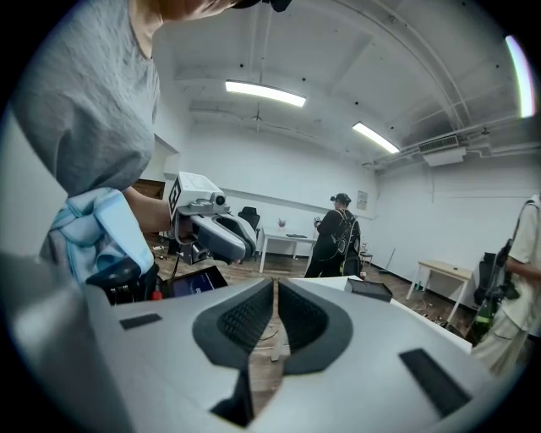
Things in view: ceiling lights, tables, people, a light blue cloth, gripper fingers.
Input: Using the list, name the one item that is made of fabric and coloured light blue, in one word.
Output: Cloth
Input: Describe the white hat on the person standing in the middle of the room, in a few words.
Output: The hat is black, not white.
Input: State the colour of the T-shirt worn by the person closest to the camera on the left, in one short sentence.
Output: The T-shirt is grey.
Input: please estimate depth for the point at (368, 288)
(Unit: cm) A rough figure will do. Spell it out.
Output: fifty-four centimetres
